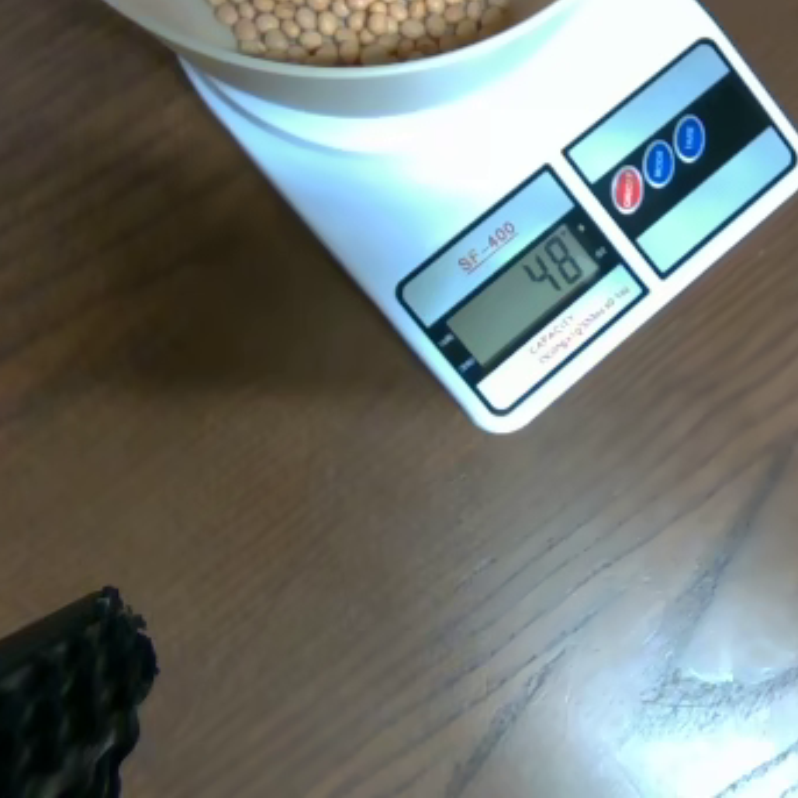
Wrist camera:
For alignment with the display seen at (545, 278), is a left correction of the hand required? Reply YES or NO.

NO

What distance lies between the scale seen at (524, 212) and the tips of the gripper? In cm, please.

Close to 18.0 cm.

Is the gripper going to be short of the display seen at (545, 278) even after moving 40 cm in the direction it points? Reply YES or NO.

NO

